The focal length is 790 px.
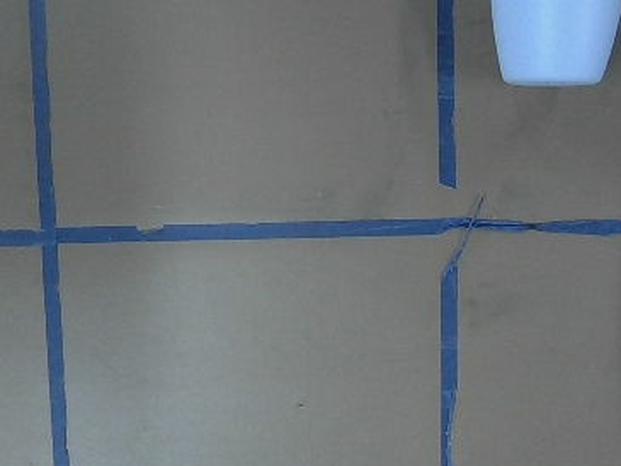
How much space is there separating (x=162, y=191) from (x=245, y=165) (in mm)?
53

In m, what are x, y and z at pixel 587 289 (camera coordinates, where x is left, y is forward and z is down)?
(-0.168, 0.471, 0.034)

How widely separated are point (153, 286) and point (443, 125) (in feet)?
0.66

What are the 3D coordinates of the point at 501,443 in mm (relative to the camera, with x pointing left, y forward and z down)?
(-119, 482, 131)

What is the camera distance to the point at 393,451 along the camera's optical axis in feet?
1.60

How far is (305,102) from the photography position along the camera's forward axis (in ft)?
1.55

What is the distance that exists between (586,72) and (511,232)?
0.346 feet

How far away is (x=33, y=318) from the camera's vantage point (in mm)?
493

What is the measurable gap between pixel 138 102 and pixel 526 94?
0.752 feet

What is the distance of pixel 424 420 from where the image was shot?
48.4 cm

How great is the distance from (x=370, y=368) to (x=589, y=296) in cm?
14.0

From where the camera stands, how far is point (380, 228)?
0.48m

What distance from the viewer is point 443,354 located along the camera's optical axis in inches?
18.89

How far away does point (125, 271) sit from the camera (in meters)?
0.49

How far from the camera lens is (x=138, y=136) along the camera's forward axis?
0.48 meters

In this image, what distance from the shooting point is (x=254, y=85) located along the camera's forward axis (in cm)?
47.3

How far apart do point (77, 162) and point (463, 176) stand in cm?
23.1

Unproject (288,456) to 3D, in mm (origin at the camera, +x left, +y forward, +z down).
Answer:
(14, 491, 141)
